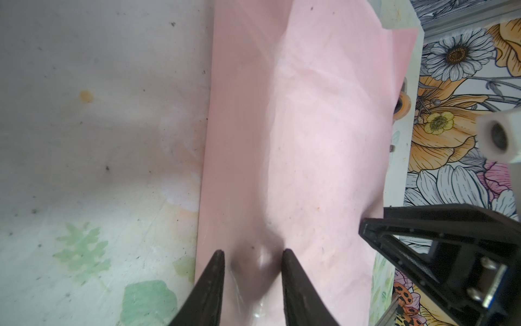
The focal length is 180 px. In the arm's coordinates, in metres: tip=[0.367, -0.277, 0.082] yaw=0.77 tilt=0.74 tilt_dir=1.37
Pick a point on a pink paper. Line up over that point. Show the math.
Pink paper: pixel (310, 65)
Where the gripper would land: (252, 262)
Error right in the picture ~ 0.022 m
Error up in the picture ~ 0.092 m
Picture right, in the arm's axes = (cos(yaw), sin(yaw)) = (cos(0.77), sin(0.77)) = (0.718, 0.696)
Picture up, in the arm's axes = (-sin(yaw), cos(yaw)) = (-0.696, 0.718)
Move = error right * picture right + error up * picture up = 0.022 * (0.718, 0.696) + 0.092 * (-0.696, 0.718) = (-0.048, 0.081) m
Goal = tip + move = (0.367, -0.277) + (-0.048, 0.081) = (0.319, -0.196) m
Distance to move = sqrt((-0.048)**2 + 0.081**2) = 0.094 m
Already lined up (within 0.02 m)? 0.094 >= 0.02, so no
